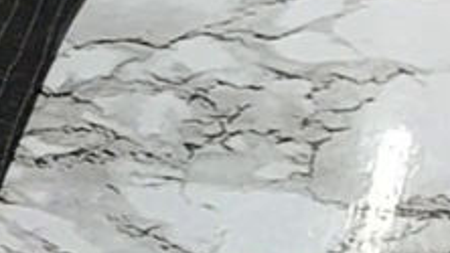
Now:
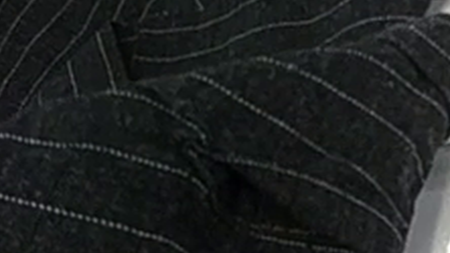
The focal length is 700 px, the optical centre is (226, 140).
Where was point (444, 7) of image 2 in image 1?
out of view
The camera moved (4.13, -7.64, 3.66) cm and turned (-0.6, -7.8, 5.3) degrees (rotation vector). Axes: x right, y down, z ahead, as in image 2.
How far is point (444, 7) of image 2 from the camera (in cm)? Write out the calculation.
In image 1: out of view, so can't triangulate
Depth by eye ≈ 21.0 cm
